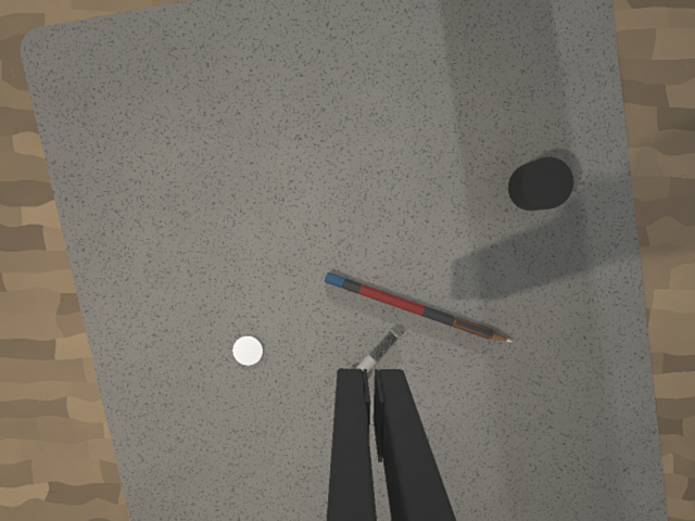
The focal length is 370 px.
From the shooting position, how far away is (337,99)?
237 mm

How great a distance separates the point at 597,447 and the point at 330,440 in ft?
0.606

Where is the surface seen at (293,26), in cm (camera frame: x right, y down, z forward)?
(-3.4, -14.7, 23.3)

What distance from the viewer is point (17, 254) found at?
247mm

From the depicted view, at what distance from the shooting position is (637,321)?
0.249 m

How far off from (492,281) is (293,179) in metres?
0.148

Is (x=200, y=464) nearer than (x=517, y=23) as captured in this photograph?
No

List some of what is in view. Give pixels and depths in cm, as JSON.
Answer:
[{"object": "pencil", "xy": [413, 307], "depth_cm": 24.1}, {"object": "bolt", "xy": [378, 351], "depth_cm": 24.1}, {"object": "cap", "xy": [541, 185], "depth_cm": 22.2}, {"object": "coin", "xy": [248, 350], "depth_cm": 24.8}]

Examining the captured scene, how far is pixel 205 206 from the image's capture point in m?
0.242

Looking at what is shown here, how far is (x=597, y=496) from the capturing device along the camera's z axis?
0.849 feet

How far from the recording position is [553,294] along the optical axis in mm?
247

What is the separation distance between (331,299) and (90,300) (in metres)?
0.161

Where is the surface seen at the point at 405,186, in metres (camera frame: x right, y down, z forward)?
(0.038, -0.048, 0.241)

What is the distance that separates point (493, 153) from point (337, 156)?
0.332 ft

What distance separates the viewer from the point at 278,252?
0.245 metres

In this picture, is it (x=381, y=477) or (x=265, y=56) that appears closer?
(x=265, y=56)

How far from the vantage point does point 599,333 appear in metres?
0.249
